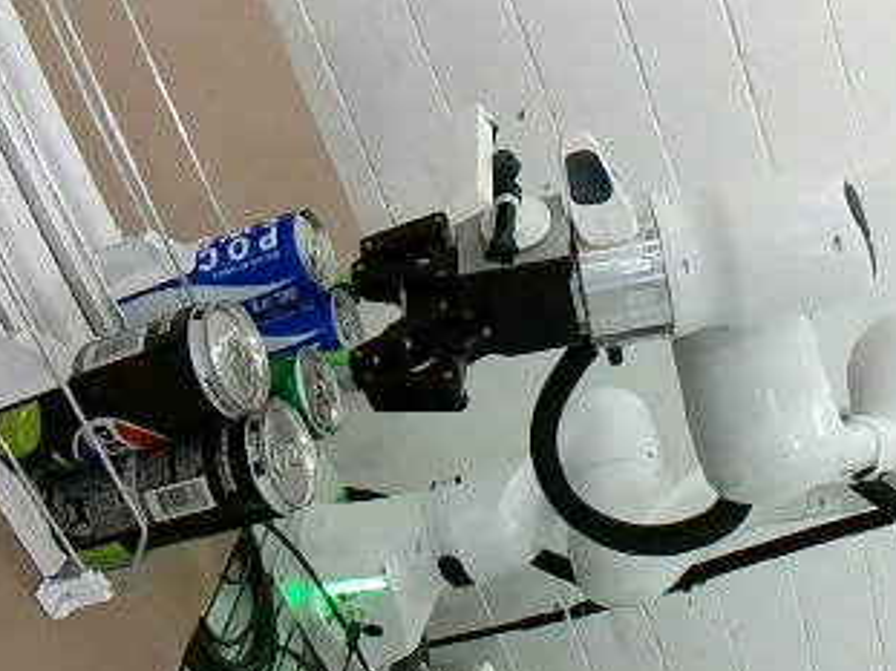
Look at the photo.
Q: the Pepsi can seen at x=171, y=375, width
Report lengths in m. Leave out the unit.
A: 0.054
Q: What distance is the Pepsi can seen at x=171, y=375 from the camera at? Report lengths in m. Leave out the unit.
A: 0.436
